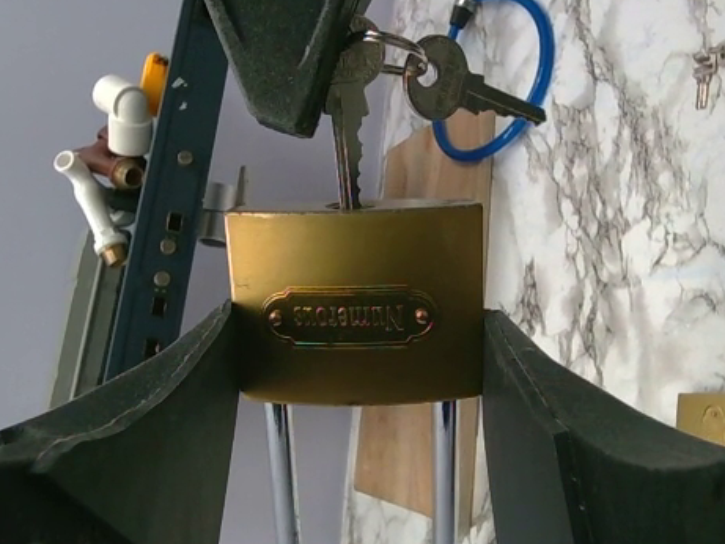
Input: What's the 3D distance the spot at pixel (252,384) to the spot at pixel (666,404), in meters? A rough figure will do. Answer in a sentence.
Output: The distance separating the spot at pixel (252,384) and the spot at pixel (666,404) is roughly 0.36 meters.
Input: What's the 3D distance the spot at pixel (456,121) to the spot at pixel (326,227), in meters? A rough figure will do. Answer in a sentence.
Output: The distance separating the spot at pixel (456,121) and the spot at pixel (326,227) is roughly 0.59 meters.
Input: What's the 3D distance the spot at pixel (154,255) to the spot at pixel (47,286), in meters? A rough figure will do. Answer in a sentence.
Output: The distance separating the spot at pixel (154,255) and the spot at pixel (47,286) is roughly 0.31 meters.
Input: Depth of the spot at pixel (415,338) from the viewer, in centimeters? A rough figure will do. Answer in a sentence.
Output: The spot at pixel (415,338) lies at roughly 14 centimeters from the camera.
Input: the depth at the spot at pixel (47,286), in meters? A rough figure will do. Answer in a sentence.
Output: The spot at pixel (47,286) lies at roughly 0.69 meters from the camera.
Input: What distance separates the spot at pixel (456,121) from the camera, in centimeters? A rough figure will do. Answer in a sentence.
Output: The camera sees the spot at pixel (456,121) at a depth of 69 centimeters.
